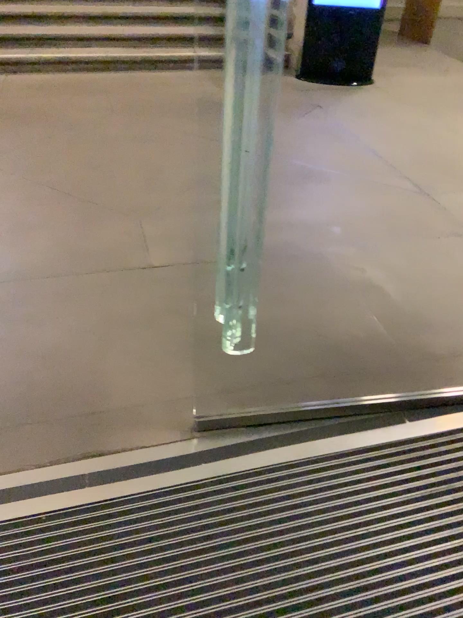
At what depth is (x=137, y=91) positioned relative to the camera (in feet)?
15.5

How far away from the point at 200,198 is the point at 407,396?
5.75ft

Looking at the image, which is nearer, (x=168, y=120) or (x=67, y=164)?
(x=67, y=164)

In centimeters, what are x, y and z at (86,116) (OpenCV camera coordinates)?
(-116, -151, 413)

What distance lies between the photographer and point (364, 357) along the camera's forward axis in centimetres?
202

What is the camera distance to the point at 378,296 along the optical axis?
2348 millimetres

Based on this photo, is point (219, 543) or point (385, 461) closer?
point (219, 543)

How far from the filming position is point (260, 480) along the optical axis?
5.10ft

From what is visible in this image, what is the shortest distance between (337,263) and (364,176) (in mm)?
1149

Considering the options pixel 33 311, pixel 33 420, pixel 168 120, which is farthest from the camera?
pixel 168 120

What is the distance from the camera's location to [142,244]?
8.57 ft

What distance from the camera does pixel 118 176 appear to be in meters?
3.22

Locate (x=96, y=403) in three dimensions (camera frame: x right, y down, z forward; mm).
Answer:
(-462, 347, 1760)

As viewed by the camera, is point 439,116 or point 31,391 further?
point 439,116

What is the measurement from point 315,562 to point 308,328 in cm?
98

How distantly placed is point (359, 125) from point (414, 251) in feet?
6.73

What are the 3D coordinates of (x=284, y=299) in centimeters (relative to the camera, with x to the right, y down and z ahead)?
(24, -1, 229)

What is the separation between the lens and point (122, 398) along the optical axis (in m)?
1.78

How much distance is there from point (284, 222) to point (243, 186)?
5.41 ft

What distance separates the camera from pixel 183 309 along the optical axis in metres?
2.21

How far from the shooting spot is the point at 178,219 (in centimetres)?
282

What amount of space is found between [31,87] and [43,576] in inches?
183

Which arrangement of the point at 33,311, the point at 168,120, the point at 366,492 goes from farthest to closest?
the point at 168,120 > the point at 33,311 > the point at 366,492
